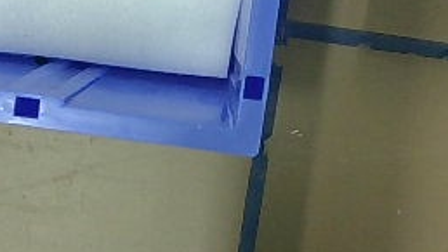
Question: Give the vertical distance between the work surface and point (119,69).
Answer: 0.024 m

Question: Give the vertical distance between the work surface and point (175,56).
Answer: 0.032 m

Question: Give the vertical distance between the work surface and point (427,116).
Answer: 0.000 m

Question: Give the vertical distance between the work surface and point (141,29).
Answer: 0.032 m

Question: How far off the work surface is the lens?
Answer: 0.479 m

